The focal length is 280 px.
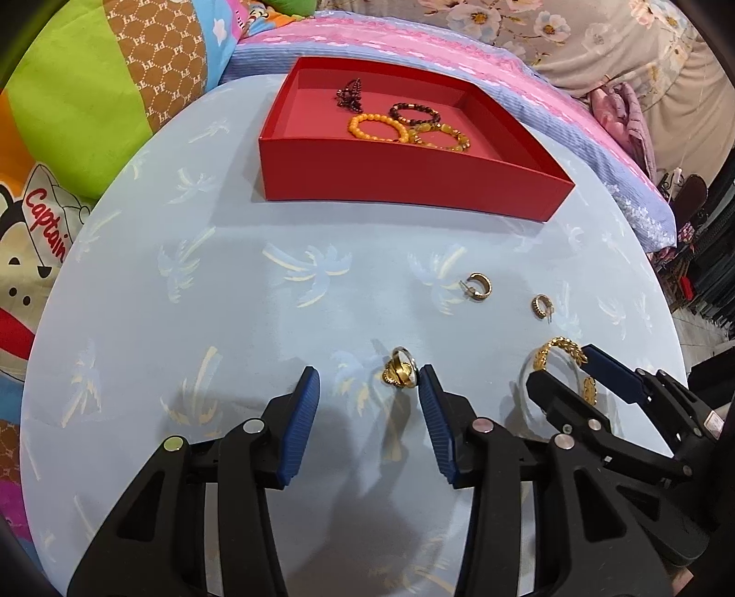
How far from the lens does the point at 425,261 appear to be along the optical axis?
17.1cm

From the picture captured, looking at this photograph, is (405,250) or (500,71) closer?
(405,250)

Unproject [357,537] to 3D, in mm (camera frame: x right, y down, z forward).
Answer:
(-5, 106, 93)

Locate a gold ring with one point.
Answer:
(401, 373)

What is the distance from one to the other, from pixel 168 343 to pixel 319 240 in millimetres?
105

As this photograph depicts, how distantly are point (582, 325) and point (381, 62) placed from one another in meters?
0.36

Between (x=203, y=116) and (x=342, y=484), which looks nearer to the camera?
(x=342, y=484)

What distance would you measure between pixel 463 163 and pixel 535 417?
0.16 m

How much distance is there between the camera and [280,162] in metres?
0.15

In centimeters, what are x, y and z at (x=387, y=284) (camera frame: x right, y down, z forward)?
(1.1, -0.8, 15.8)

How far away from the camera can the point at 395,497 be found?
0.10 m

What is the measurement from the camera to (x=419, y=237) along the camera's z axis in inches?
7.06

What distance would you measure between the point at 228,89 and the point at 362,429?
16.77 inches

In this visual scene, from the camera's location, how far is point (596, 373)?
0.13m

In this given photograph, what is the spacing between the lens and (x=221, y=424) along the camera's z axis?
0.11 meters

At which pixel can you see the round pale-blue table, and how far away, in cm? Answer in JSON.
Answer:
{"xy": [183, 322], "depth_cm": 12.6}

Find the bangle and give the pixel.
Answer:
[562,345]

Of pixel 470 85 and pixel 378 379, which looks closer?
pixel 378 379

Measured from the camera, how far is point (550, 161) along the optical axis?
0.644ft

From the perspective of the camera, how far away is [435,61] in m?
0.38
